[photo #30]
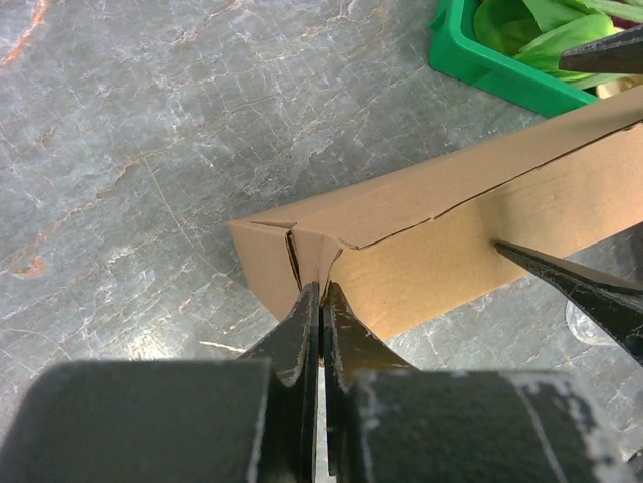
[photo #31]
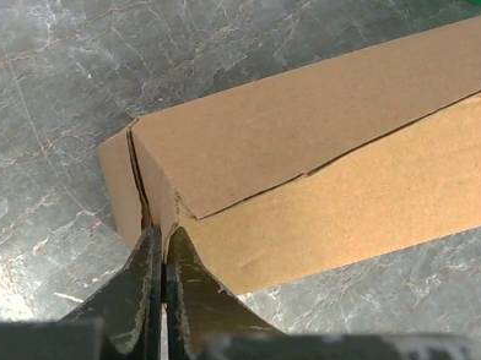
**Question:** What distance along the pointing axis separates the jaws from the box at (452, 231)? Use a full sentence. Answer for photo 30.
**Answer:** The box at (452, 231) lies ahead of the gripper tips, along the gripper axis, by 0.045 m.

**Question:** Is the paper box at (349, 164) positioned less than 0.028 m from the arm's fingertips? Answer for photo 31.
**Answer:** Nope.

